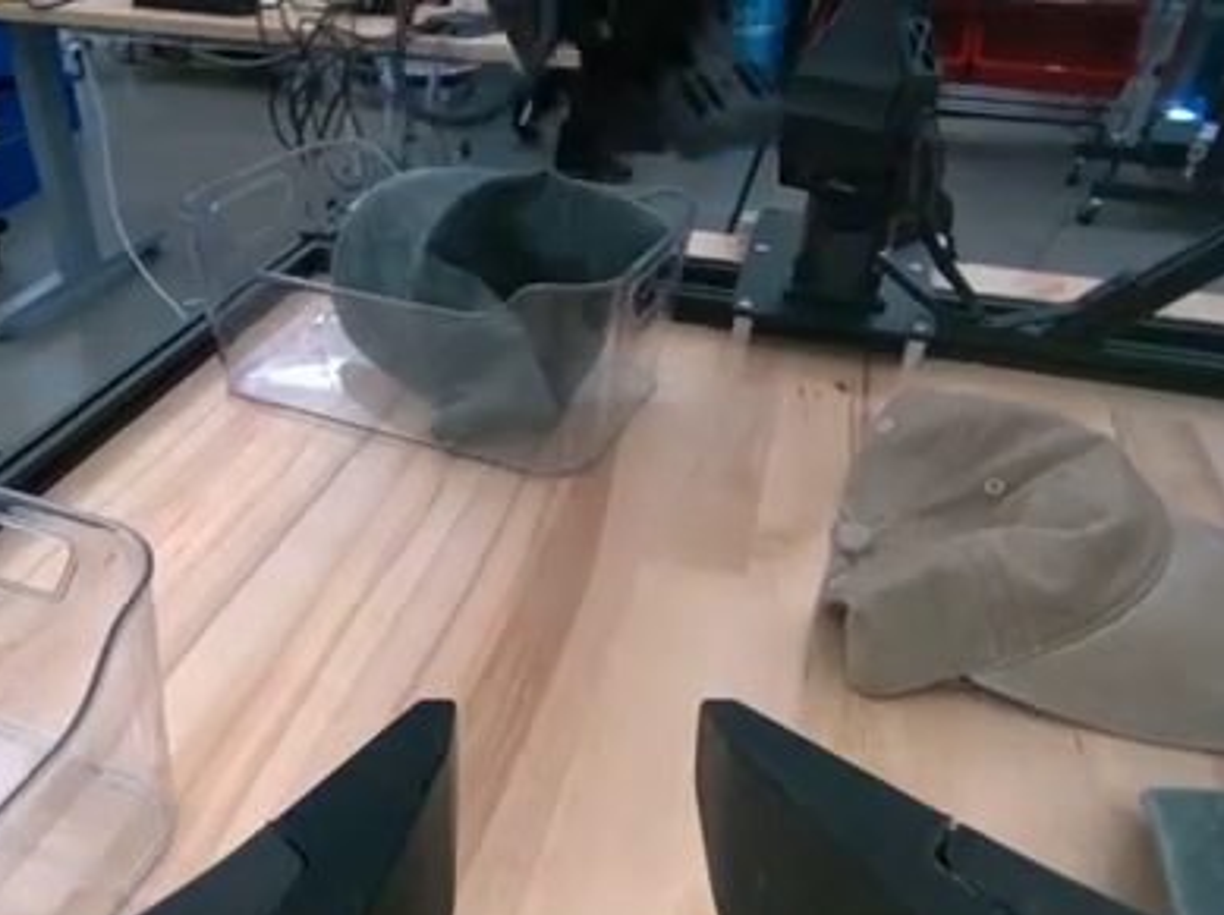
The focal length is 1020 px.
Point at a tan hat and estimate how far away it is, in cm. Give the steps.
Location: (1024, 583)
Edges: (1082, 723), (1127, 460)
Size in the image = √((1127 - 1082)² + (723 - 460)²) = 267 px
Actual size ≈ 10.9 cm
Depth = focal length × actual size / size in the image = 1020 × 10.9 / 267 = 41.6 cm
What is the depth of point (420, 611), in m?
0.440
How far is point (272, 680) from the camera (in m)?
0.404
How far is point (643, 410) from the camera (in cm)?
58.5
